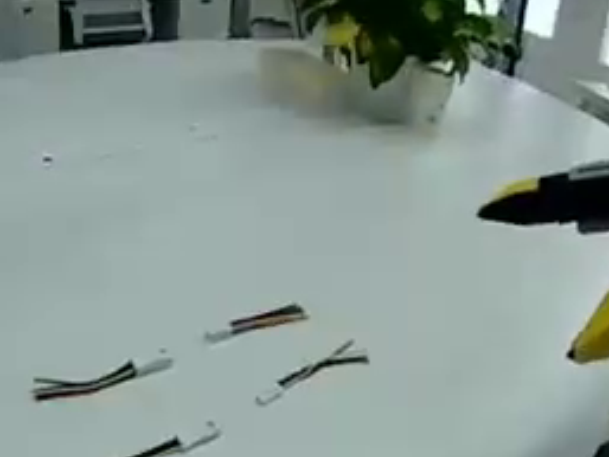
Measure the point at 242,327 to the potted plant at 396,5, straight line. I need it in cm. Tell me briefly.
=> Around 59.8 cm.
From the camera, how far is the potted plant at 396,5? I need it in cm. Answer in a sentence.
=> I'd estimate 72.4 cm.
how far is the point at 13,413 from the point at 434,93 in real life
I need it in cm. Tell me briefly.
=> Estimated: 74.1 cm.
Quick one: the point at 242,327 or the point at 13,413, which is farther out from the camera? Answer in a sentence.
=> It would be the point at 242,327.
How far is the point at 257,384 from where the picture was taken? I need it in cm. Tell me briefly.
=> Around 30.5 cm.
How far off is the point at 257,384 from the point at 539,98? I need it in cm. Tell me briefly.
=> Around 162.5 cm.
